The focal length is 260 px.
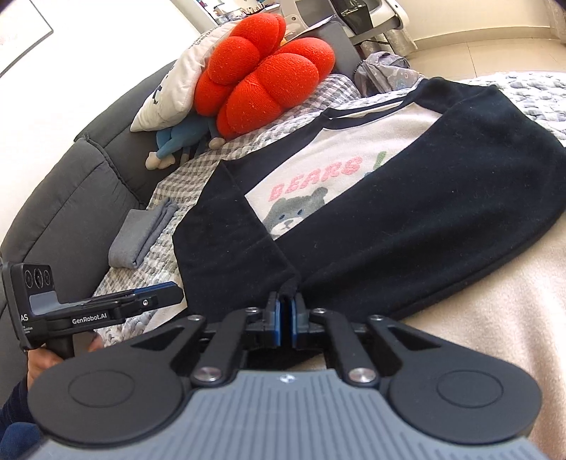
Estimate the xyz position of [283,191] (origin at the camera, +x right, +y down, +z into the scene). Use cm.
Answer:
(-0.2, -4.8, 28.4)

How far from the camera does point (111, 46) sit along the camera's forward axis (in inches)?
31.54

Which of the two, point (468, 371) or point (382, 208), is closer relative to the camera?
point (468, 371)

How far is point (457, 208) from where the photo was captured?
5.04 inches

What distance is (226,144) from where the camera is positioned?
0.610 meters

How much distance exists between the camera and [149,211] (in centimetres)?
61.3

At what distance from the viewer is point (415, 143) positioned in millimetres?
193

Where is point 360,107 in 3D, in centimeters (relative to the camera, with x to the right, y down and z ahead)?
(10.1, -17.0, 31.3)

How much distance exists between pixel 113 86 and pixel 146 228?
34.63 inches

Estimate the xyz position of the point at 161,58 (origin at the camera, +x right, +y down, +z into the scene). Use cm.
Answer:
(-62.3, -88.6, 99.6)

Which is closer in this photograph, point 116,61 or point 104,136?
point 104,136

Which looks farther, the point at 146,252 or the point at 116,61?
the point at 116,61

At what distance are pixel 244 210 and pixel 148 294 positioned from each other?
139 mm

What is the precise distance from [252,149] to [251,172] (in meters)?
0.123

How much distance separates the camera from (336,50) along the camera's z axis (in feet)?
2.049

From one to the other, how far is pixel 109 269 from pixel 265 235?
0.709m

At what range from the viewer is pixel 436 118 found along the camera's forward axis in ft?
0.660

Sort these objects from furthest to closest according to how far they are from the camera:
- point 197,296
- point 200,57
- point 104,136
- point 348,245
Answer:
point 104,136
point 200,57
point 197,296
point 348,245

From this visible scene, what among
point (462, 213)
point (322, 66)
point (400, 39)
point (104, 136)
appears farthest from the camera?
point (400, 39)

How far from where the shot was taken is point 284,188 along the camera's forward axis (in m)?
0.287

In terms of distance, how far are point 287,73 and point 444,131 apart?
40.1cm

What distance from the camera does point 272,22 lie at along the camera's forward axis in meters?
0.485

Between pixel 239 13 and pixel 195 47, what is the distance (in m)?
1.046
